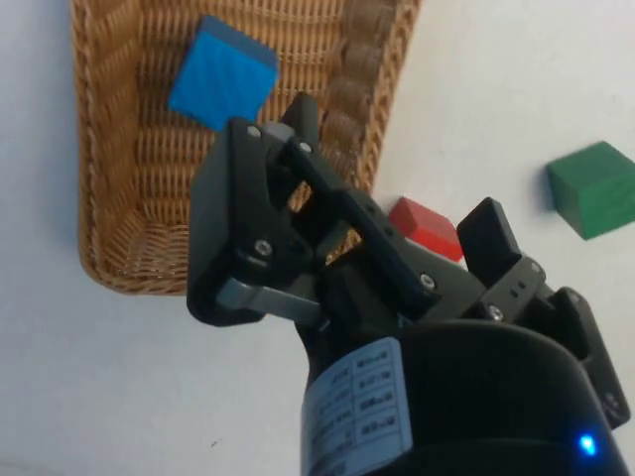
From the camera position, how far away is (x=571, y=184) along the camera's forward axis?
459 millimetres

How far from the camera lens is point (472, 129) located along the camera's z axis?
465mm

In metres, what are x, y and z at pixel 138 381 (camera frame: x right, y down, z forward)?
(-0.166, 0.122, 0.557)

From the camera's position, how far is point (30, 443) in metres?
0.580

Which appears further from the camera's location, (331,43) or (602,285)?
(602,285)

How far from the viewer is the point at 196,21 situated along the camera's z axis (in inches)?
15.01

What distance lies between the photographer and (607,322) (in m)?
0.595

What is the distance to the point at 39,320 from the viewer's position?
50.7 centimetres

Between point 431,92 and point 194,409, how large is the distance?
1.196ft

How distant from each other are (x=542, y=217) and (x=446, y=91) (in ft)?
0.490

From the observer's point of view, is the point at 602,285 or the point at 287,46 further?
the point at 602,285

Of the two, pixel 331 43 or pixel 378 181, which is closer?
pixel 331 43

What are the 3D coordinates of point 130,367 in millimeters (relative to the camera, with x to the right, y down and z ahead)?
(-170, 107, 546)

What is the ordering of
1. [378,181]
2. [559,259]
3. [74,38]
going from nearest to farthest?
[74,38] < [378,181] < [559,259]

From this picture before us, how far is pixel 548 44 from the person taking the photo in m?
0.437

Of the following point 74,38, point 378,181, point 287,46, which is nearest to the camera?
point 74,38

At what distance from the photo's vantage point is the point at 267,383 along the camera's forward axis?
0.579 metres

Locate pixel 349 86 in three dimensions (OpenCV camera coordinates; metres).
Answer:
(0.020, -0.107, 0.398)

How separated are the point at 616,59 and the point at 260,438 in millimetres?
468

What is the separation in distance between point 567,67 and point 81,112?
1.111 ft

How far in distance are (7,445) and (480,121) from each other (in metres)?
0.520

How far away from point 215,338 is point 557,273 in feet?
1.032

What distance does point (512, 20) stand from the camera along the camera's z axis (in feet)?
1.391
